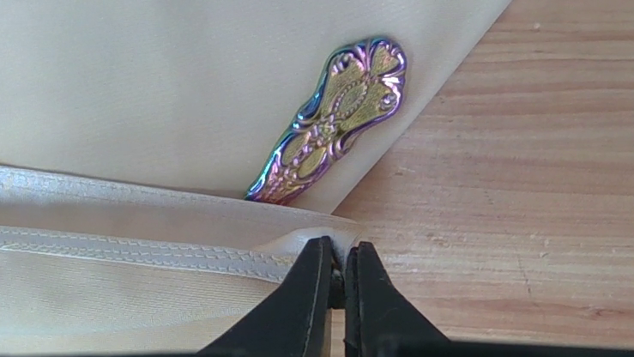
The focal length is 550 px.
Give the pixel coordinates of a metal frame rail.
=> I can't answer that: there isn't a metal frame rail in the photo.
Where in the image do you see the napkin, and how far from the camera (in mm)?
=> <116, 38>, 174 mm
